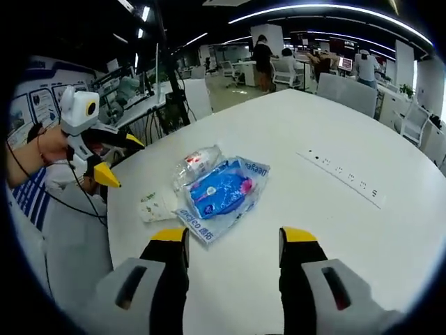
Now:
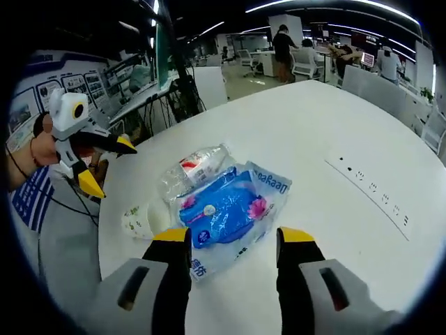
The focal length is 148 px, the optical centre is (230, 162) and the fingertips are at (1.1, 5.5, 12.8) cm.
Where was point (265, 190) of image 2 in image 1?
[251, 174]
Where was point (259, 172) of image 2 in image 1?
[245, 162]
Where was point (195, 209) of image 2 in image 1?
[200, 189]
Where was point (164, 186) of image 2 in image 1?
[173, 178]
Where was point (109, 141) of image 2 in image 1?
[119, 137]
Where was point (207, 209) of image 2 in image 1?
[209, 190]
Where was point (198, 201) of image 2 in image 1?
[202, 184]
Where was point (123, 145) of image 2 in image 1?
[132, 141]
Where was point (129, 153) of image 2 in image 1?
[137, 149]
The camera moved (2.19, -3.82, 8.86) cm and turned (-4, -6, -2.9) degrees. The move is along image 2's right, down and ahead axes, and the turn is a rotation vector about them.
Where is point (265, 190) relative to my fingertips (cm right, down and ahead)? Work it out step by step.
In image 1: (251, 174)
Lens distortion: small
With the camera's turn undone = (251, 174) rotated by (4, 6, 2.9) degrees = (267, 165)
Parallax in y = 165 − 190 = -25 px
Pixels from centre = 165 − 162 = 3 px
Depth = (focal length × move down − pixels from centre × move ahead) / parallax = (148 × (-3.82) − 3 × 8.86) / (-25) = (-565.36 − 26.58) / (-25) = -591.94 / (-25) = 23.7 cm
Right of the camera ≈ 5.8 cm
Down from the camera ≈ 4.6 cm
Offset = (right, down, depth) − fingertips = (5.8, 4.6, 23.7) − (1.1, 5.5, 12.8) = (4.7, -0.9, 10.9) cm
Between the fingers? no
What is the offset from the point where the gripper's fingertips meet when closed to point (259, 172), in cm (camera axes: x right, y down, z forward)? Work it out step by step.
In image 1: (245, 162)
Lens distortion: small
With the camera's turn undone = (245, 162) rotated by (4, 6, 2.9) degrees = (261, 153)
Parallax in y = 153 − 172 = -19 px
Pixels from centre = 153 − 162 = -9 px
Depth = (focal length × move down − pixels from centre × move ahead) / parallax = (148 × (-3.82) − (-9) × 8.86) / (-19) = (-565.36 − (-79.74)) / (-19) = -485.62 / (-19) = 25.6 cm
Right of the camera = (x − centre x) × depth / focal length = (259 − 230) × 25.6 / 148 = 5.0 cm
Down from the camera = (y − centre y) × depth / focal length = (172 − 162) × 25.6 / 148 = 1.7 cm
Offset = (right, down, depth) − fingertips = (5.0, 1.7, 25.6) − (1.1, 5.5, 12.8) = (3.9, -3.8, 12.8) cm
Between the fingers? no
